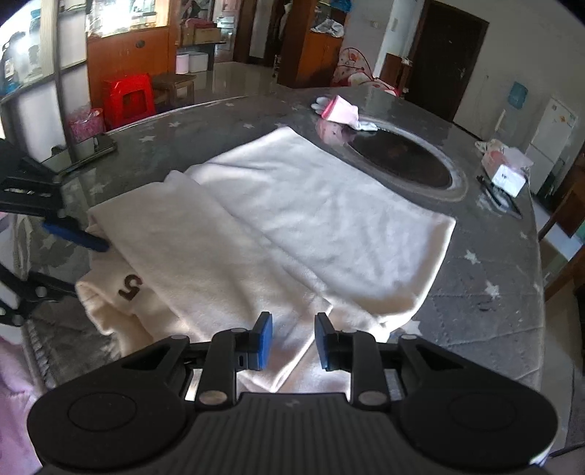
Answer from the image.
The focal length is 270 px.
Measured from the camera, the table at pixel (494, 263) is 29.1 centimetres away.
Measured from the camera, the cream garment at pixel (293, 219) is 26.4 centimetres away.
Measured from the camera, the spot at (74, 189) is 24.9 centimetres away.
Measured from the camera, the spot at (499, 135) is 277.1 centimetres away.
